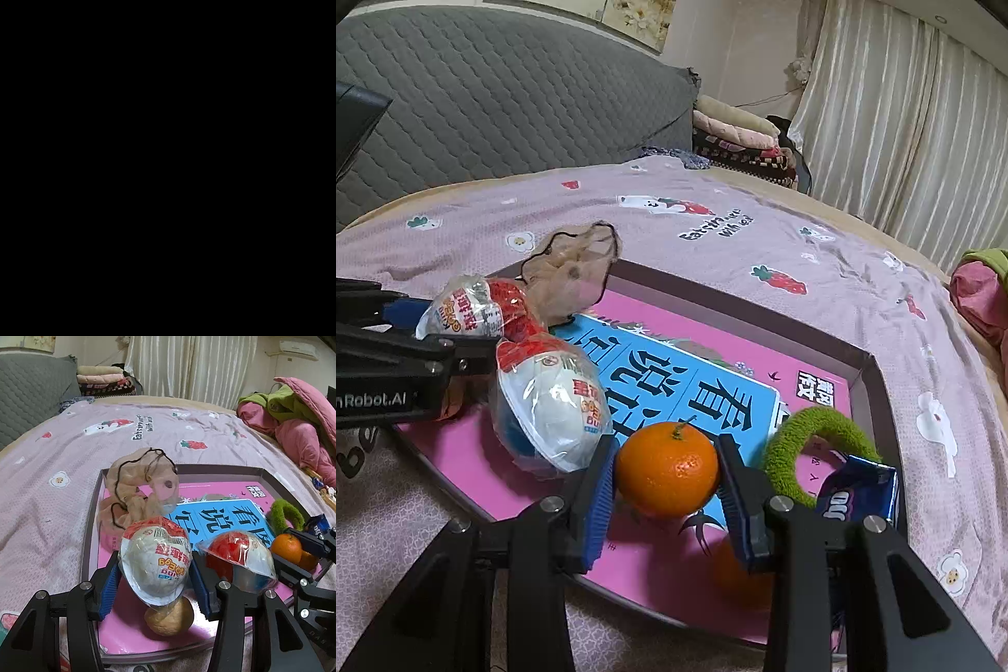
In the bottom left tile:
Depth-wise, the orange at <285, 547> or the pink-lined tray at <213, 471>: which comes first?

orange

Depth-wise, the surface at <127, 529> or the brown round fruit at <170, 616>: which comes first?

brown round fruit at <170, 616>

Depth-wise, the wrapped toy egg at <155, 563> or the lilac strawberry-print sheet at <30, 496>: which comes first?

wrapped toy egg

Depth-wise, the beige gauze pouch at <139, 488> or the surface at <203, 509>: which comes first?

beige gauze pouch at <139, 488>

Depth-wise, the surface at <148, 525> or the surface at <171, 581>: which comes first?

surface at <171, 581>

